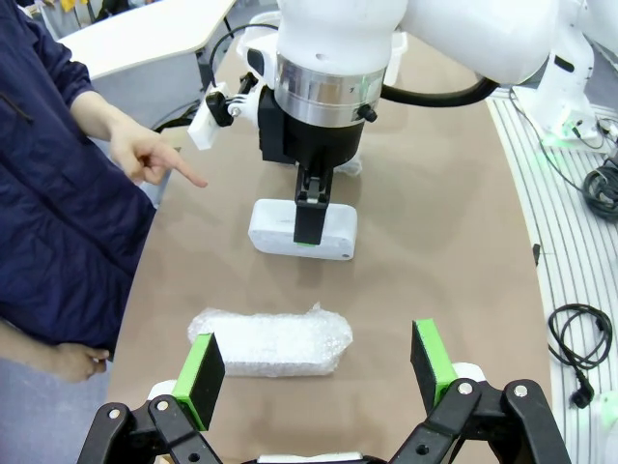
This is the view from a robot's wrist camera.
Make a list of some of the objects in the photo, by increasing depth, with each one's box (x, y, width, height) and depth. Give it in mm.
- bubble wrapped package: [188, 304, 164, 73], 344 mm
- coiled black cable: [548, 304, 65, 105], 416 mm
- bubble wrapped package: [334, 151, 28, 26], 529 mm
- coiled black cable: [582, 160, 36, 62], 619 mm
- white table: [59, 0, 176, 80], 979 mm

